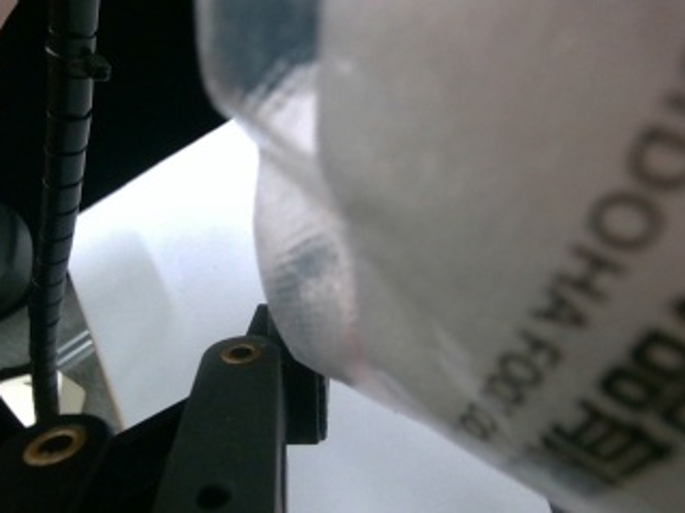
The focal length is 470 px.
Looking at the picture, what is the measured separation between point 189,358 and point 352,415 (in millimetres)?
107

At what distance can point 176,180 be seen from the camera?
0.380 m

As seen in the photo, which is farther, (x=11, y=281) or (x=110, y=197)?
(x=110, y=197)

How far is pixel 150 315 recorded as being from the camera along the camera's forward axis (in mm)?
302

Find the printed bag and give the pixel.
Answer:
[564, 214]

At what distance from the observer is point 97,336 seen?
0.305 metres

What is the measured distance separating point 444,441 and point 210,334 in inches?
5.81

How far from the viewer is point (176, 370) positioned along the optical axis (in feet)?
0.889

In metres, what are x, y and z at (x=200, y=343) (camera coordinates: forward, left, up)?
(0.277, 0.084, -0.051)

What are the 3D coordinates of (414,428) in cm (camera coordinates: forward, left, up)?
(21.4, -3.3, -7.9)

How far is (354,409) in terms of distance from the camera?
0.227 metres

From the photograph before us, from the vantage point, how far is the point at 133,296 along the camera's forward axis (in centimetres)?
31.7

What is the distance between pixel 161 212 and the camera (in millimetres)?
360

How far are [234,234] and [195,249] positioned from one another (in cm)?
2.9

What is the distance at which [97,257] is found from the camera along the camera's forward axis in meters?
0.350
